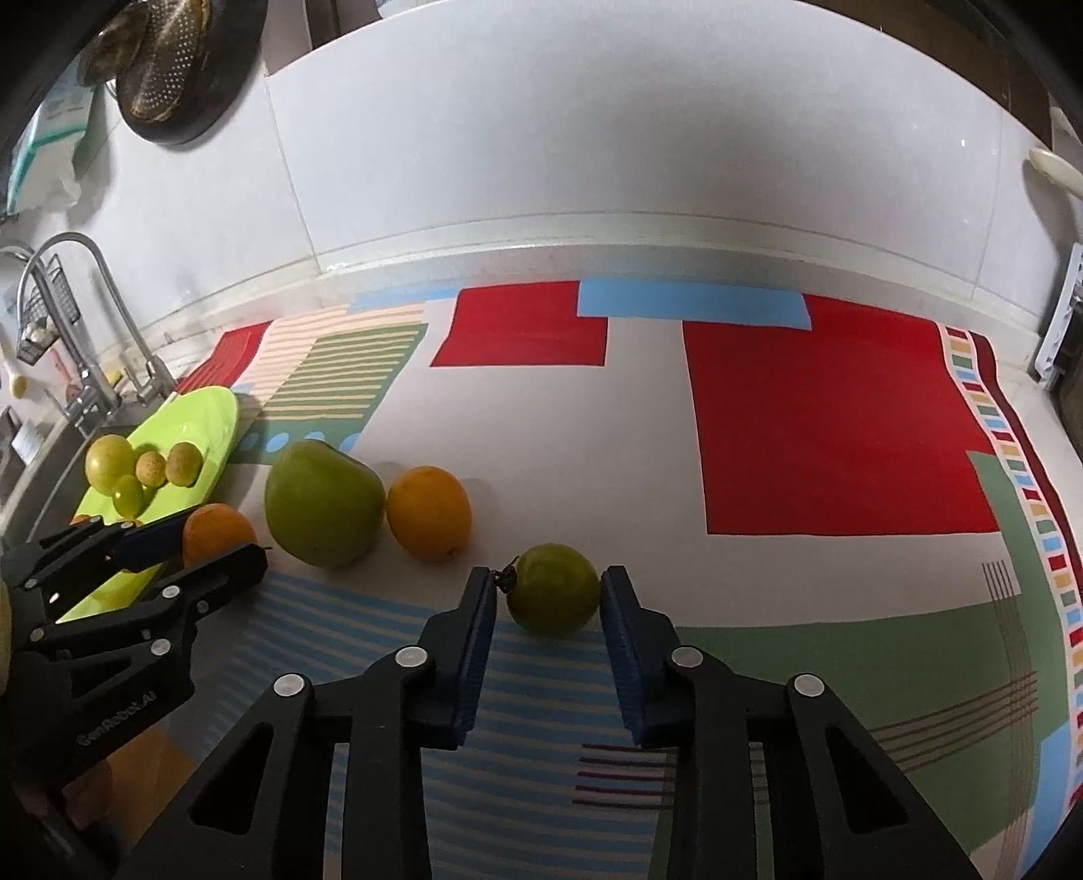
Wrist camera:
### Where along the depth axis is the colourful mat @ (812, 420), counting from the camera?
About 7.1 inches from the camera.

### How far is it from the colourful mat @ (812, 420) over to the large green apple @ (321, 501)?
8.7 inches or so.

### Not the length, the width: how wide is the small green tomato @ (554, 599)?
Around 1.1 inches across.

